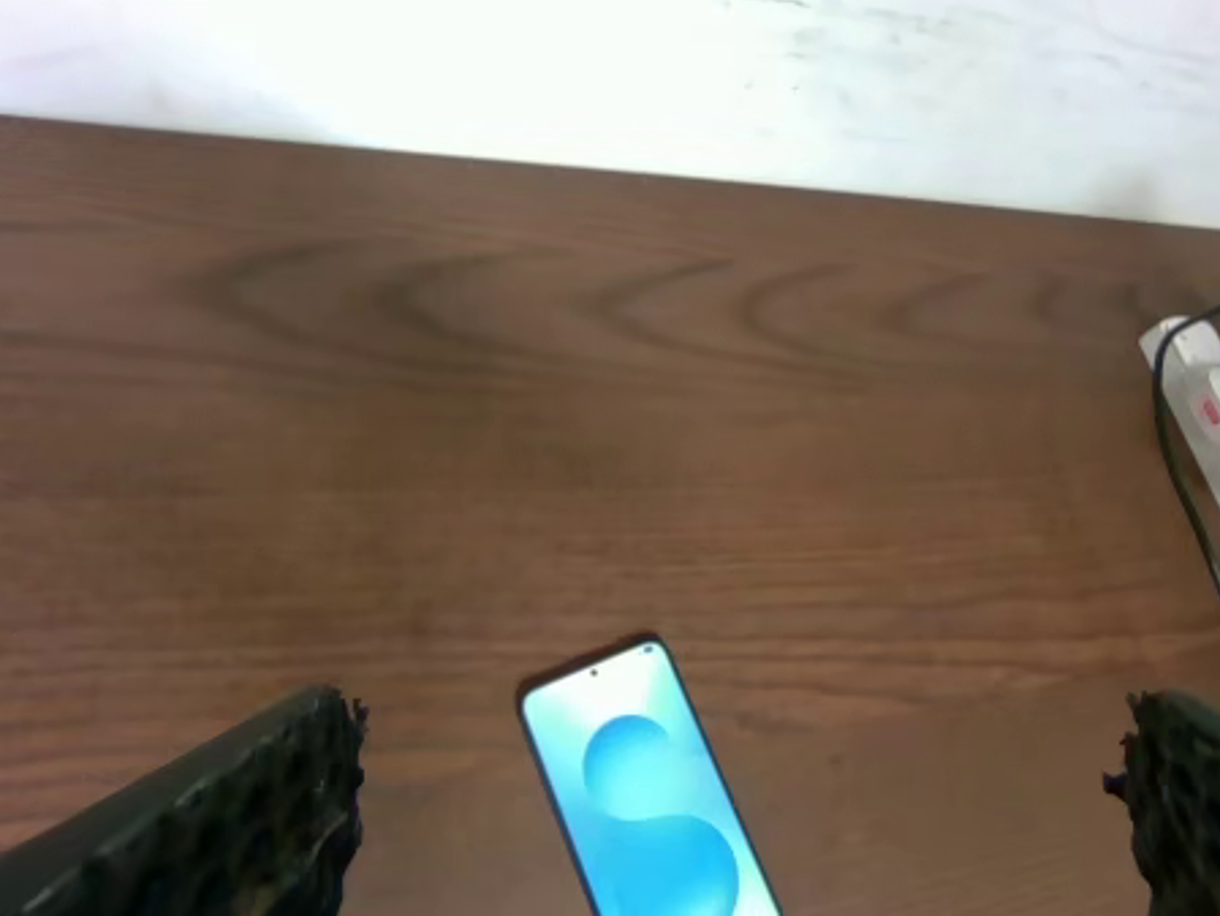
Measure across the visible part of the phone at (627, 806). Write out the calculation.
Actual size ≈ 7.2 cm
Endpoints: (567, 832), (717, 769)
Size in the image = √((717 - 567)² + (832 - 769)²) = 163 px
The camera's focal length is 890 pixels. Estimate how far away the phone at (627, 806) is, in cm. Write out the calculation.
Distance = focal length · actual size / size in the image = 890 · 7.2 / 163 = 39.3 cm
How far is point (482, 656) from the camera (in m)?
0.404
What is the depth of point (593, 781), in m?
0.390
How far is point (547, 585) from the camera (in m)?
0.430
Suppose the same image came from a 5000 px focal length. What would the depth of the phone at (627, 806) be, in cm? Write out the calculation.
Distance = focal length · actual size / size in the image = 5000 · 7.2 / 163 = 220.9 cm
